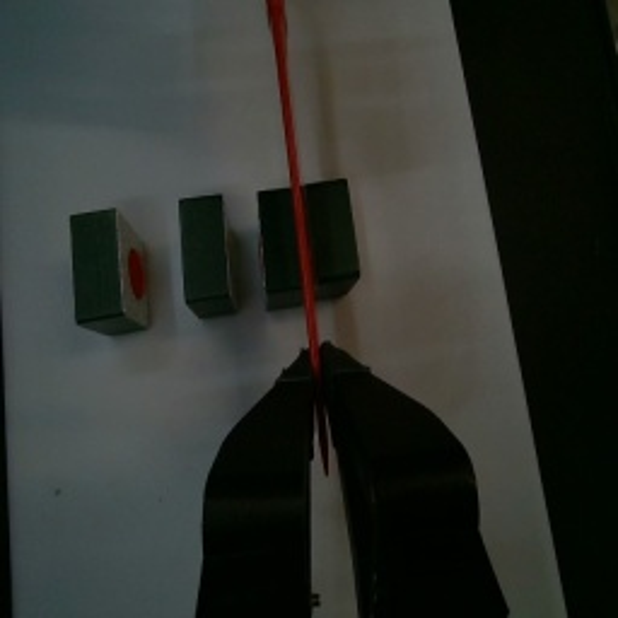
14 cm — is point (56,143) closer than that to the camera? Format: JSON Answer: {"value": false}
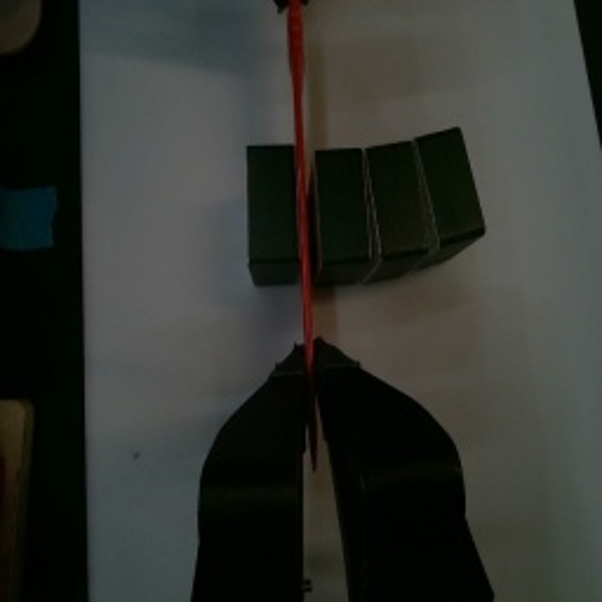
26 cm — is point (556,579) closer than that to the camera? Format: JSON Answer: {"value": true}
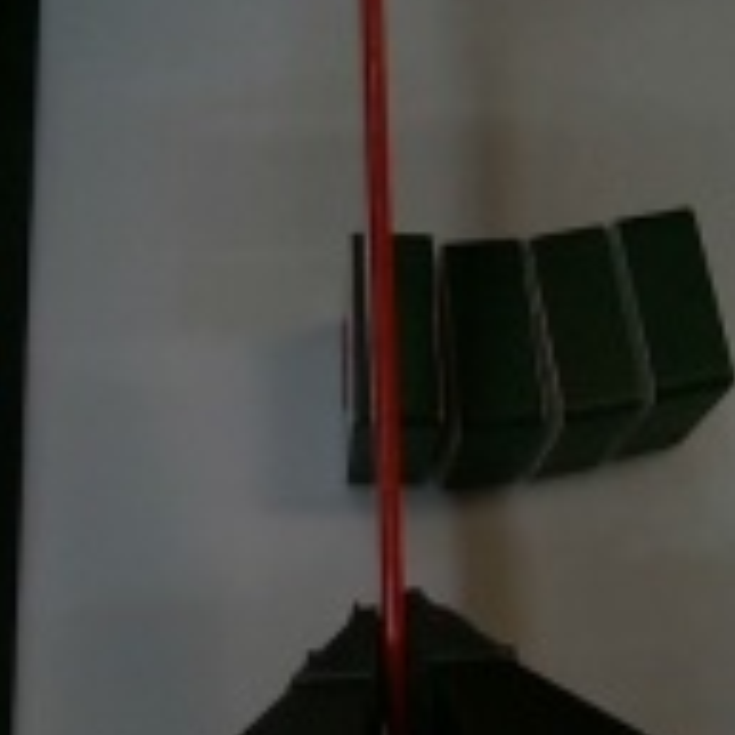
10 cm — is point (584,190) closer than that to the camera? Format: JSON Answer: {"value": false}
